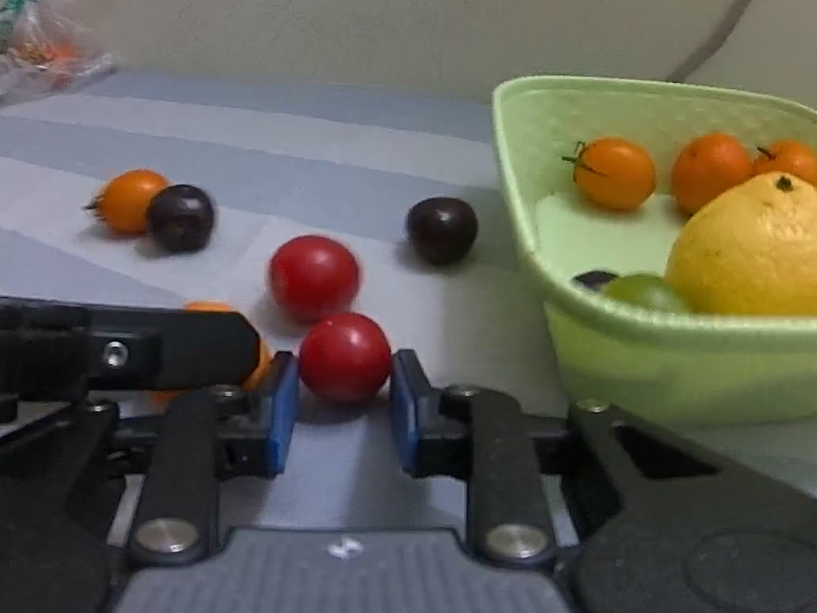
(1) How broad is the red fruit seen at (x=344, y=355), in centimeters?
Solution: 2.3 centimeters
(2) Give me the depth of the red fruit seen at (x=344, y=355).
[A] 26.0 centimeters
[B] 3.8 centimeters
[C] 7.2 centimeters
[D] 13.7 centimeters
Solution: [D]
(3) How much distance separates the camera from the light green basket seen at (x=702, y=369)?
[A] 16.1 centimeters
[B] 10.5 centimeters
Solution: [B]
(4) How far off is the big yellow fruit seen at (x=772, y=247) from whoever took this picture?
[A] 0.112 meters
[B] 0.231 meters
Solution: [A]
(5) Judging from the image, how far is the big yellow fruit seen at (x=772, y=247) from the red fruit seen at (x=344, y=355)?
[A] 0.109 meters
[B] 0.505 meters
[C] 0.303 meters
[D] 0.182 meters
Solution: [A]
